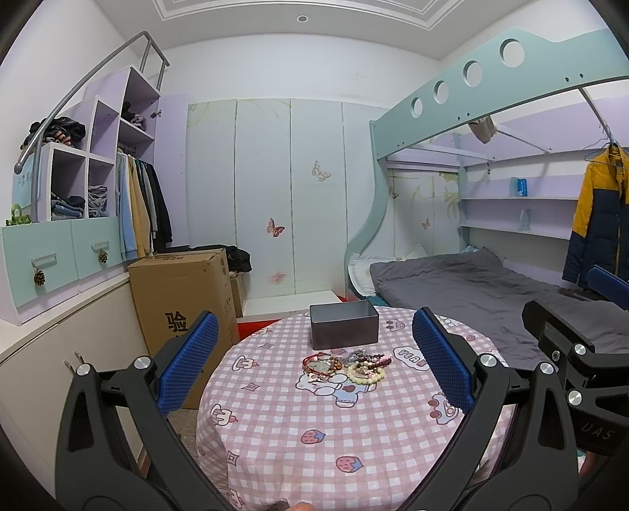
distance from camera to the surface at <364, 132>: 6 feet
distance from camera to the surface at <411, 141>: 4 feet
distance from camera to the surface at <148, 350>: 3 feet
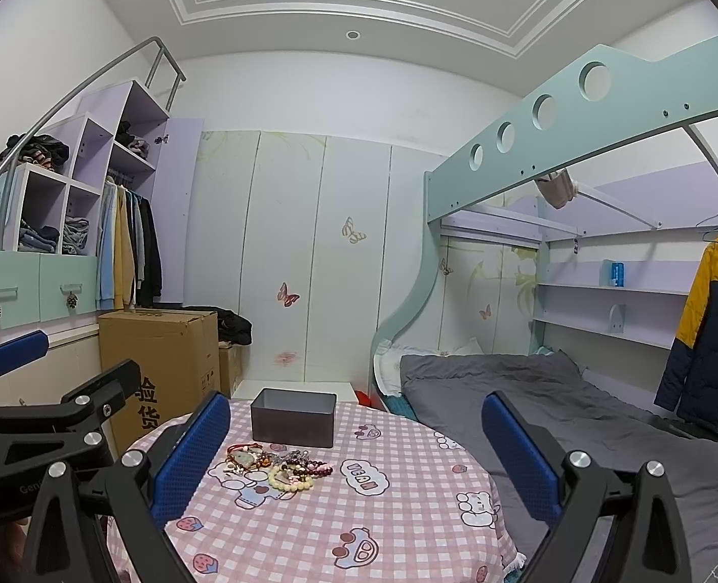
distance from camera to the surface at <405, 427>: 2 feet
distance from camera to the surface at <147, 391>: 3 feet
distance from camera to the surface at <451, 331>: 6 feet
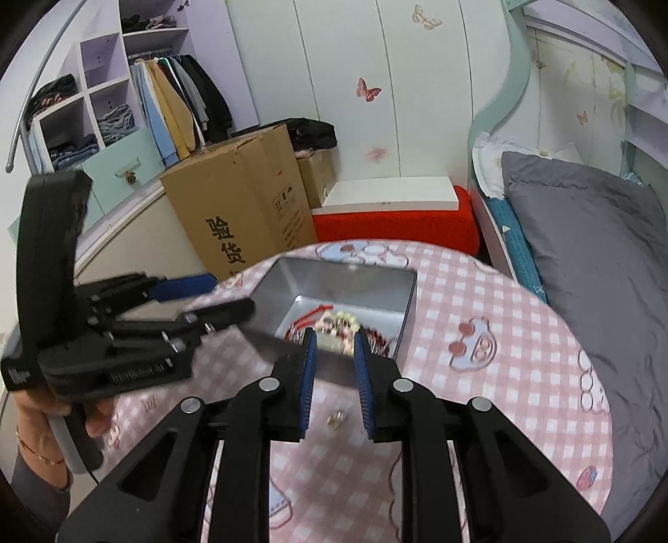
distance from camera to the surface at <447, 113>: 3 feet
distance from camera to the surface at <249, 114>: 4 feet
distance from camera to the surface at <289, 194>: 3 feet
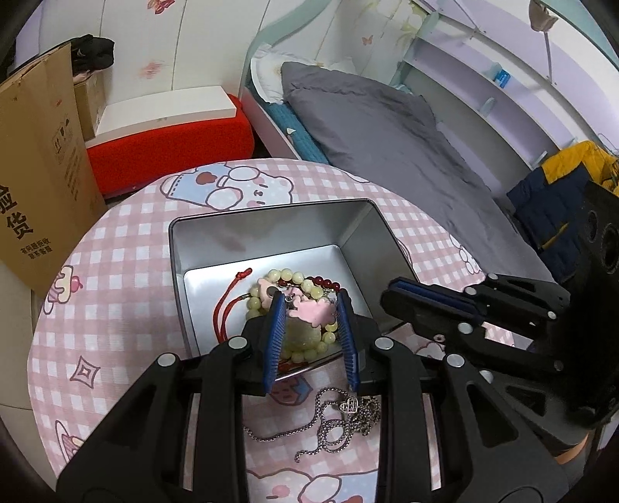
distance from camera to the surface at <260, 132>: 3 feet
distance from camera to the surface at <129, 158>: 2 feet
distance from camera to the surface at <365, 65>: 4 feet
